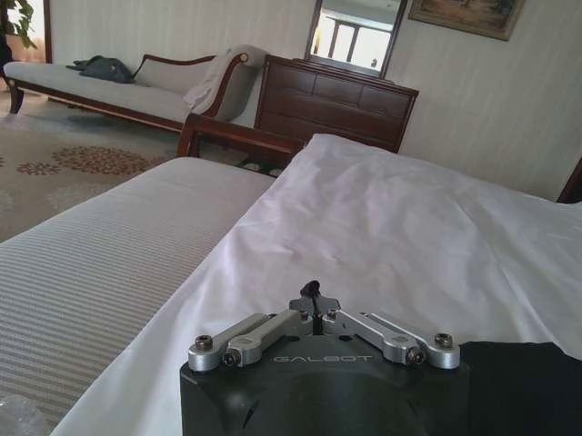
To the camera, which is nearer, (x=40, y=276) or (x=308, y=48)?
(x=40, y=276)

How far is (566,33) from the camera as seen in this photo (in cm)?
274.2

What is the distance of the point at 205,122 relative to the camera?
1.408 meters

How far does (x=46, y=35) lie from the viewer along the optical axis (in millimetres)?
3246

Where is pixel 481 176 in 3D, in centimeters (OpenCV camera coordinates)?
(170.1, -41.7, 321.8)

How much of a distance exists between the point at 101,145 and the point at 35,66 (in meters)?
0.848

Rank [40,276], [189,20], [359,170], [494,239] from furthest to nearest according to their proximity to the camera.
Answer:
[189,20], [359,170], [494,239], [40,276]

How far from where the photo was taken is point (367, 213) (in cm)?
69.6

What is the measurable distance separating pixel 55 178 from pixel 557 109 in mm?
3689

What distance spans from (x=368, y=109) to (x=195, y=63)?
1.554 metres

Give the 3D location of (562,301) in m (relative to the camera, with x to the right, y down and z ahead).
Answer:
(0.400, 0.116, 0.528)

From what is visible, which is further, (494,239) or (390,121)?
(390,121)

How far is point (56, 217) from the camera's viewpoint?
0.772 m

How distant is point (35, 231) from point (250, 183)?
0.662 m

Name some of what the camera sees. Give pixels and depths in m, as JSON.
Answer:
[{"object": "T-shirt", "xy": [522, 385], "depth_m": 0.320}]

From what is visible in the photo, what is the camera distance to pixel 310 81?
8.823 ft

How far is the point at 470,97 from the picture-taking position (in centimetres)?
299.6

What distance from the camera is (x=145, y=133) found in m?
3.145
